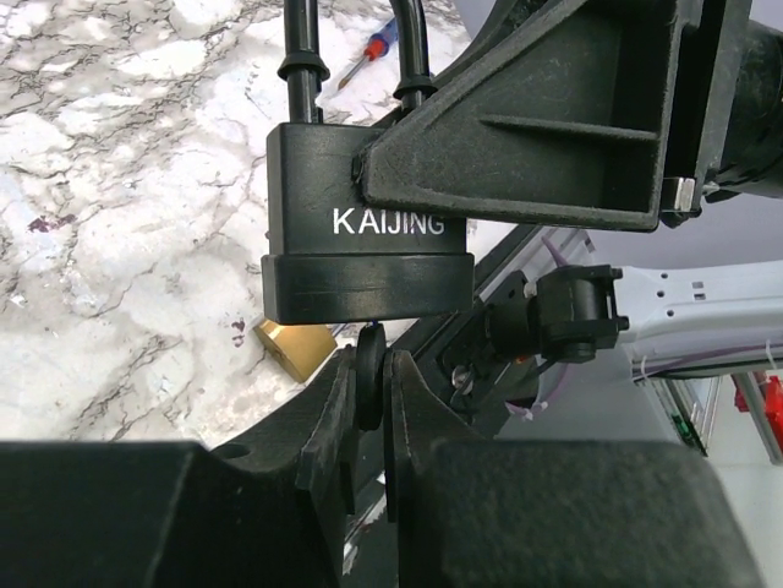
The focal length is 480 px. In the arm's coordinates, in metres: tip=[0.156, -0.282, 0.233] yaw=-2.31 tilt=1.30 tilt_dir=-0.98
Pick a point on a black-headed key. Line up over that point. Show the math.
Black-headed key: at (368, 374)
Going straight down, the gripper lands at: (163, 414)
Offset right in the image ≈ -0.015 m (measured in the arm's xy plane; from this camera angle, the point appears right of the landing spot)
Offset up in the image ≈ -0.008 m (measured in the arm's xy plane; from this camera angle, the point appears above the landing spot)
Image right, in the arm's axes = (cos(yaw), sin(yaw)) = (cos(-2.31), sin(-2.31)) = (-0.674, -0.739)
Image up, in the arm's axes = (-sin(yaw), cos(yaw)) = (0.739, -0.674)
Move = offset right × image right + offset up × image up = -0.015 × (-0.674, -0.739) + (-0.008) × (0.739, -0.674) = (0.004, 0.016) m
Target = tip + move = (0.156, -0.282) + (0.004, 0.016) = (0.160, -0.266) m
Length of the move = √(0.004² + 0.016²) = 0.016 m
Lined up before the move (within 0.02 m)? 0.016 < 0.02, so yes
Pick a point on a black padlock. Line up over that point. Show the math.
Black padlock: at (367, 233)
Going straight down, the gripper lands at: (163, 414)
Offset right in the image ≈ -0.028 m (measured in the arm's xy plane; from this camera angle, the point appears right of the landing spot)
Offset up in the image ≈ 0.022 m
Image right, in the arm's axes = (cos(yaw), sin(yaw)) = (cos(-2.31), sin(-2.31)) = (-0.674, -0.739)
Image up, in the arm's axes = (-sin(yaw), cos(yaw)) = (0.739, -0.674)
Move = offset right × image right + offset up × image up = -0.028 × (-0.674, -0.739) + 0.022 × (0.739, -0.674) = (0.035, 0.006) m
Target = tip + move = (0.156, -0.282) + (0.035, 0.006) = (0.191, -0.276) m
Length of the move = √(0.035² + 0.006²) = 0.036 m
Lined up before the move (within 0.02 m)? 0.036 ≥ 0.02, so no
